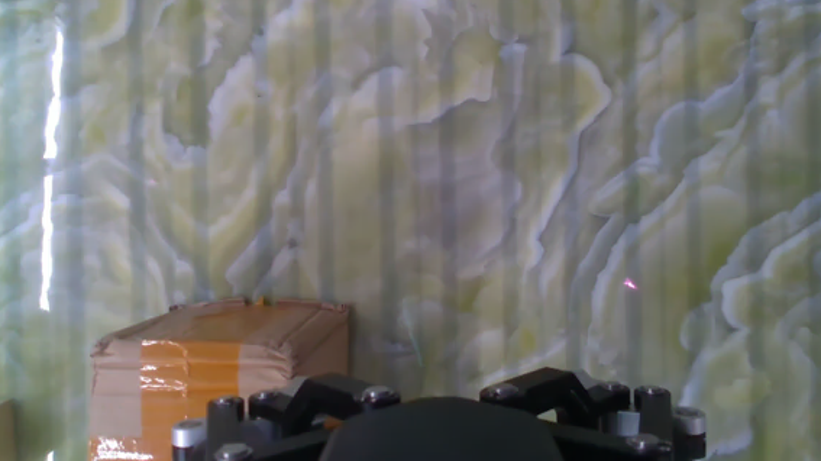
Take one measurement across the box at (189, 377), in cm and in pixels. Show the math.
Actual span ≈ 14.7 cm
Opposite edges: (90, 417), (348, 314)
Apparent span = √((348 − 90)² + (417 − 314)²) = 278 px
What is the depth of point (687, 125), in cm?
42.0
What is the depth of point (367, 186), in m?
0.416
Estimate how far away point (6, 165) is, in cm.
41.1
